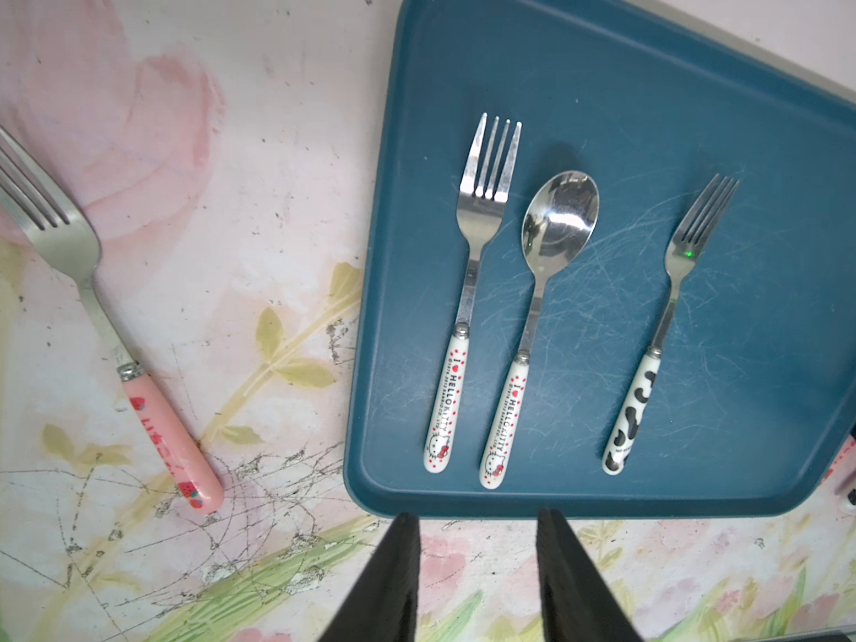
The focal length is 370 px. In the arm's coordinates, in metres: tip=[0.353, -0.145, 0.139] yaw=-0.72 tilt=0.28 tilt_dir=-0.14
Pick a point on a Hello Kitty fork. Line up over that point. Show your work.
Hello Kitty fork: at (466, 296)
Going straight down, the gripper lands at: (430, 351)
Gap right in the picture ≈ 0.019 m
Gap up in the picture ≈ 0.030 m
Picture right, in the arm's axes = (cos(yaw), sin(yaw)) = (cos(-0.72), sin(-0.72)) = (0.752, -0.659)
Picture up, in the arm's axes = (-sin(yaw), cos(yaw)) = (0.659, 0.752)
Move = gap right × picture right + gap up × picture up = 0.019 × (0.752, -0.659) + 0.030 × (0.659, 0.752) = (0.034, 0.010) m
Goal = tip + move = (0.353, -0.145) + (0.034, 0.010) = (0.387, -0.135) m
Distance to move = √(0.034² + 0.010²) = 0.035 m
Lined up before moving (within 0.02 m)? 0.035 ≥ 0.02, so no
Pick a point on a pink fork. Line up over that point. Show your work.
Pink fork: at (101, 320)
Going straight down, the gripper lands at: (430, 351)
Gap right in the picture ≈ -0.148 m
Gap up in the picture ≈ 0.027 m
Picture right, in the arm's axes = (cos(yaw), sin(yaw)) = (cos(-0.72), sin(-0.72)) = (0.752, -0.659)
Picture up, in the arm's axes = (-sin(yaw), cos(yaw)) = (0.659, 0.752)
Move = gap right × picture right + gap up × picture up = -0.148 × (0.752, -0.659) + 0.027 × (0.659, 0.752) = (-0.094, 0.118) m
Goal = tip + move = (0.353, -0.145) + (-0.094, 0.118) = (0.259, -0.027) m
Distance to move = √((-0.094)² + 0.118²) = 0.151 m
Lined up before moving (within 0.02 m)? 0.151 ≥ 0.02, so no
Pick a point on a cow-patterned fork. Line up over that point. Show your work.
Cow-patterned fork: at (661, 326)
Going straight down, the gripper lands at: (430, 351)
Gap right in the picture ≈ 0.140 m
Gap up in the picture ≈ 0.004 m
Picture right, in the arm's axes = (cos(yaw), sin(yaw)) = (cos(-0.72), sin(-0.72)) = (0.752, -0.659)
Picture up, in the arm's axes = (-sin(yaw), cos(yaw)) = (0.659, 0.752)
Move = gap right × picture right + gap up × picture up = 0.140 × (0.752, -0.659) + 0.004 × (0.659, 0.752) = (0.108, -0.089) m
Goal = tip + move = (0.353, -0.145) + (0.108, -0.089) = (0.461, -0.234) m
Distance to move = √(0.108² + (-0.089)²) = 0.140 m
Lined up before moving (within 0.02 m)? 0.140 ≥ 0.02, so no
